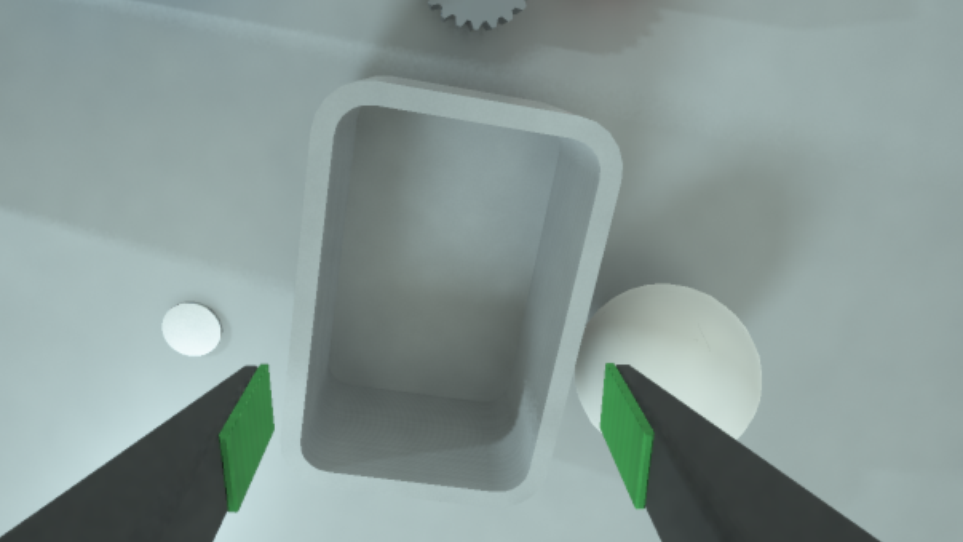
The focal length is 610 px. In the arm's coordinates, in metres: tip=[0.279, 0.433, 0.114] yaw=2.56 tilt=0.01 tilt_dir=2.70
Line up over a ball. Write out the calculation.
Ball: at (674, 352)
Spot straight below the gripper: (434, 212)
Offset right in the picture ≈ 0.079 m
Offset up in the picture ≈ -0.033 m
Picture right, in the arm's axes = (cos(yaw), sin(yaw)) = (cos(2.56), sin(2.56)) = (-0.836, 0.549)
Picture up, in the arm's axes = (-sin(yaw), cos(yaw)) = (-0.549, -0.836)
Move = offset right × picture right + offset up × picture up = 0.079 × (-0.836, 0.549) + (-0.033) × (-0.549, -0.836) = (-0.048, 0.071) m
Goal = tip + move = (0.279, 0.433) + (-0.048, 0.071) = (0.231, 0.504) m
Length of the move = √((-0.048)² + 0.071²) = 0.086 m
Already lined up (within 0.02 m)? 0.086 ≥ 0.02, so no
